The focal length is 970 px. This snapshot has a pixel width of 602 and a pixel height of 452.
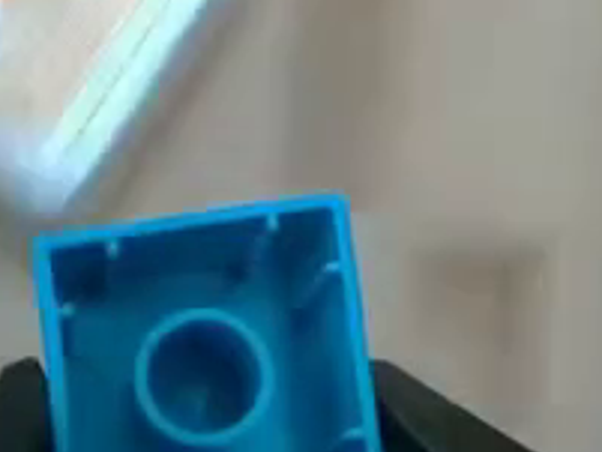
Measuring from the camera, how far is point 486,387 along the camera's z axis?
6.08 inches

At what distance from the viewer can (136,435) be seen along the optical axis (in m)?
0.091

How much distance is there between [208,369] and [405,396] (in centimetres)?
2.0

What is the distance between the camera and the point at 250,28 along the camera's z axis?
0.172 m

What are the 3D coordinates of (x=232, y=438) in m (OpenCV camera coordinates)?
(-0.006, 0.019, 0.086)

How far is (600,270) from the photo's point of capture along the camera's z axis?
16.5 cm

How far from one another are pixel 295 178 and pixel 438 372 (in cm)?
3.8

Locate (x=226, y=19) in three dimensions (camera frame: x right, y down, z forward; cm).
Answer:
(-1.4, -3.6, 17.2)

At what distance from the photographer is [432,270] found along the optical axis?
0.526 ft

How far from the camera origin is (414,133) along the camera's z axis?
0.556 ft

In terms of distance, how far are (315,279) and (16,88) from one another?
0.222ft

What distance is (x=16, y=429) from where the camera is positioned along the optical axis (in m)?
0.084

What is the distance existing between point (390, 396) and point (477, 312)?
0.064 meters

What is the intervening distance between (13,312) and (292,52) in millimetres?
66

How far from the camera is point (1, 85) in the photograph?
139mm

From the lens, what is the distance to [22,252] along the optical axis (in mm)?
149

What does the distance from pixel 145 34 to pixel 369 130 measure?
43 millimetres

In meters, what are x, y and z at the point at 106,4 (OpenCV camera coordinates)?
(-0.030, -0.034, 0.148)
